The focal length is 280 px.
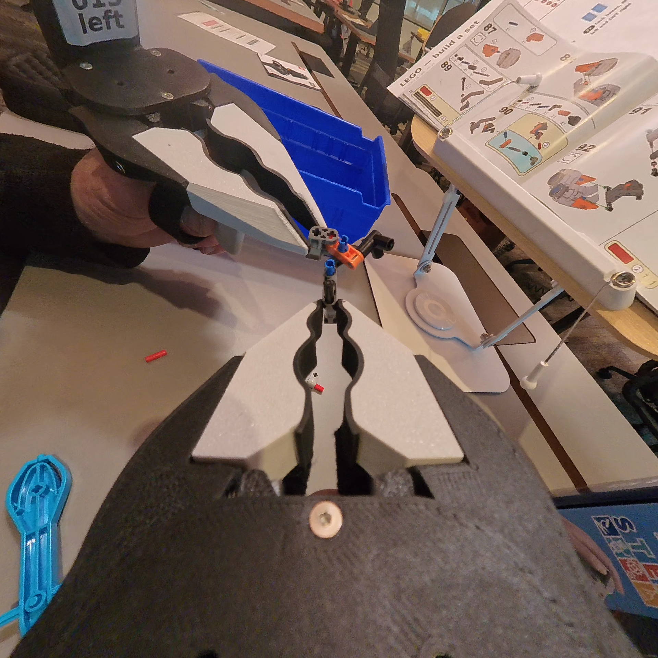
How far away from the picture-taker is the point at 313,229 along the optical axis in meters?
0.14

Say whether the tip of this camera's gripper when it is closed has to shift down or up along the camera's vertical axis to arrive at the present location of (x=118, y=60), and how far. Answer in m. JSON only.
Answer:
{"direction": "up", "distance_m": 0.135}

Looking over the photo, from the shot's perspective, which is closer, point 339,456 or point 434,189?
point 339,456

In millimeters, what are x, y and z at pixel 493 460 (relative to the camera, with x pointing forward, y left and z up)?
(63, -38, -30)

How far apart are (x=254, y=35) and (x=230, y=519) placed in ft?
5.17

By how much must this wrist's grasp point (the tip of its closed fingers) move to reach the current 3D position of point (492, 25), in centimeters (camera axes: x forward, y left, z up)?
(13.0, -16.7, 29.6)

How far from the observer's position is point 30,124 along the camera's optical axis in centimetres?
34.9

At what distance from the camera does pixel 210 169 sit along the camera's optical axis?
0.461 feet

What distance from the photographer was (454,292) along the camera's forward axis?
1.393 ft

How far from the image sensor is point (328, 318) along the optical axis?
145 mm

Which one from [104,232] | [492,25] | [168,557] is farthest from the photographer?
[492,25]

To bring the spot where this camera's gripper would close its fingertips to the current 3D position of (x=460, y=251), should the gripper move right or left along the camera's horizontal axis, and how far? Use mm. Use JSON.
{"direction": "right", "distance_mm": 247}

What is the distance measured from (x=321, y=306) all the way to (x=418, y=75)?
0.35 meters

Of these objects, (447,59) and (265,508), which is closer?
(265,508)

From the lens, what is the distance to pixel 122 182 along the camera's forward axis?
16.6 centimetres

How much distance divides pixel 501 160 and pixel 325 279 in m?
0.22

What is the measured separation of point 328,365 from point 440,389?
20.5 centimetres

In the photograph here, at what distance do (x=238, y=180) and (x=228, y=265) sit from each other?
19.2cm

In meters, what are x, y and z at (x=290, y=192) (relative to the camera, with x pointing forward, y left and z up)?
(0.148, 0.021, 0.073)

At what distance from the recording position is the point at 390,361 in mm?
92

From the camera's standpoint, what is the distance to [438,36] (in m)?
2.22

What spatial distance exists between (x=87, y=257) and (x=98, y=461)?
169mm

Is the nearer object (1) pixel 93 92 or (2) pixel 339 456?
(1) pixel 93 92

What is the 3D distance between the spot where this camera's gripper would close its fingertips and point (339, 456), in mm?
147

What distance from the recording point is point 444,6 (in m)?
4.23

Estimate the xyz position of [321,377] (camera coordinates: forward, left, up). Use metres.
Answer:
(0.274, 0.007, -0.048)

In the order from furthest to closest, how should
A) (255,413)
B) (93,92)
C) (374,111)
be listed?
(374,111) → (93,92) → (255,413)
